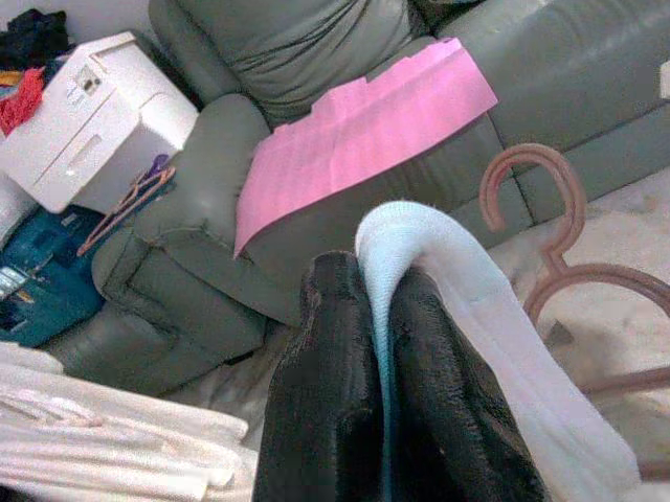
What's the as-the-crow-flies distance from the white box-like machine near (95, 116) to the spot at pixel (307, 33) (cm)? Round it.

The segment joining the white box-like machine near (95, 116) and the spot at pixel (307, 33) has a length of 56 centimetres.

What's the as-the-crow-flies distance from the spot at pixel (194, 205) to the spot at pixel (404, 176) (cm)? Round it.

The segment joining the spot at pixel (194, 205) and the spot at pixel (404, 176) has a length of 45 centimetres.

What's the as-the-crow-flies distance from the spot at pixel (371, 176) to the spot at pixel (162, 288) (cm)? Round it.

The segment joining the spot at pixel (371, 176) and the spot at pixel (162, 288) has a length of 63 centimetres.

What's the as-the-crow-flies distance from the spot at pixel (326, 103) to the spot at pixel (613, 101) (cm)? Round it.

The segment joining the spot at pixel (326, 103) and the spot at pixel (613, 101) has a length of 60 centimetres.

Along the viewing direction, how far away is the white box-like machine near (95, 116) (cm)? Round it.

The distance from the camera to the white box-like machine near (95, 116) is 95 centimetres.

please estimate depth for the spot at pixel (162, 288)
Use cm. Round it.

The distance between the lens and the spot at pixel (162, 288) is 106 centimetres.

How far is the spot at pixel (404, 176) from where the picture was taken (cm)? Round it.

Relative to the camera, the spot at pixel (404, 176) sits at a depth of 75 centimetres.

